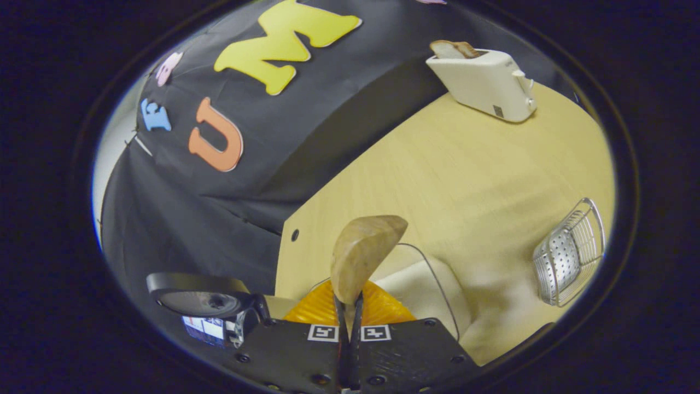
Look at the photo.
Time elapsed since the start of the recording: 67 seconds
I'm trying to figure out if pixel (469, 214) or the wooden spoon at (361, 254) is closer to the camera. Which?
Answer:
The wooden spoon at (361, 254).
What is the true 3D distance from pixel (299, 291) to pixel (481, 165)?
Answer:
57.7 centimeters.
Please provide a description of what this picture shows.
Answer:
The picture shows a wide-angle view of a gripper holding a wooden utensil near a light wooden table bearing a white toaster and a metal wire rack, with colourful letters on a dark cloth in the background.
the depth at pixel (304, 177)?
Answer:
67.7 centimeters.
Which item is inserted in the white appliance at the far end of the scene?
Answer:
A slice of bread is in the white toaster.
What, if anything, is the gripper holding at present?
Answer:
The gripper is holding a wooden utensil that resembles a spoon.
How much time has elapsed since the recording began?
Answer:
The elapsed time since the recording began is 67 seconds.
